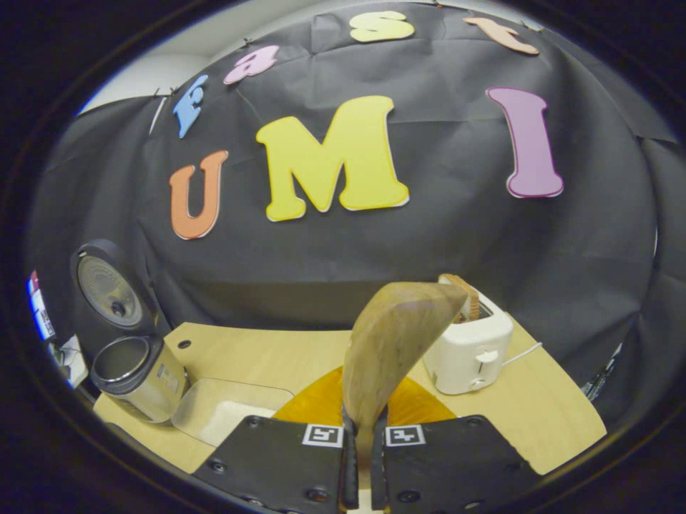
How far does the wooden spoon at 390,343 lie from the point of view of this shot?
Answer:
Around 70 mm
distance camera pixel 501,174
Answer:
Around 368 mm
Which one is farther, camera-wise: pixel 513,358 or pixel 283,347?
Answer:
Pixel 283,347
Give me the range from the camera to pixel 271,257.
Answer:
Around 603 mm
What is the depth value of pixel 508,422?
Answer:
Around 204 mm
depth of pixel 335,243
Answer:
Around 540 mm
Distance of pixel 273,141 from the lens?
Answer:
Around 525 mm
